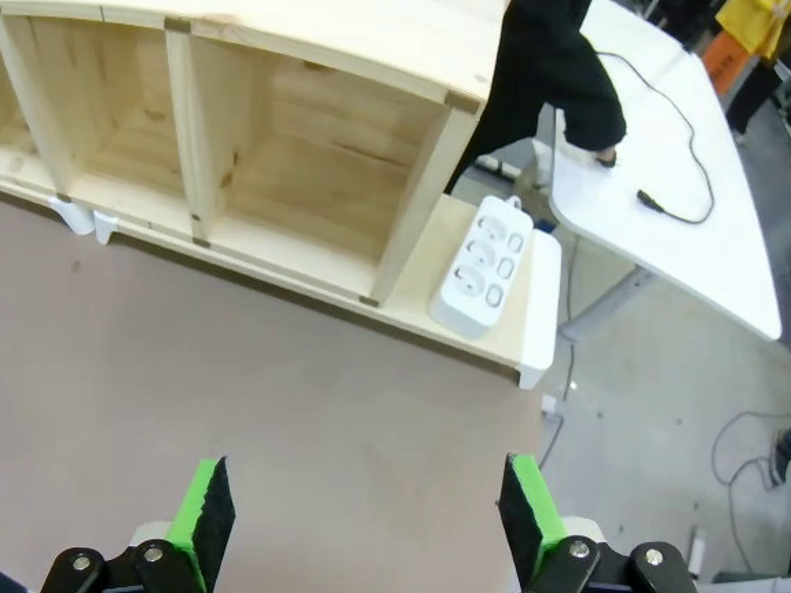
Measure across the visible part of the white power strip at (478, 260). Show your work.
Real span ≈ 6.9 cm
Edge pixels: (458, 250), (513, 278)
Span in pixels = √((513 - 458)² + (278 - 250)²) = 62 px
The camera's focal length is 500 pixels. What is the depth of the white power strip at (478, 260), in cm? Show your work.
Distance = focal length × real span / span in pixels = 500 × 6.9 / 62 = 55.6 cm
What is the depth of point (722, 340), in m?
1.91
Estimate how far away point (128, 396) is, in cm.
49.1
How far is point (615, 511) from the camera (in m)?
1.49
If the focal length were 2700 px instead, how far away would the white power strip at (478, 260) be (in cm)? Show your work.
Distance = focal length × real span / span in pixels = 2700 × 6.9 / 62 = 300.5 cm
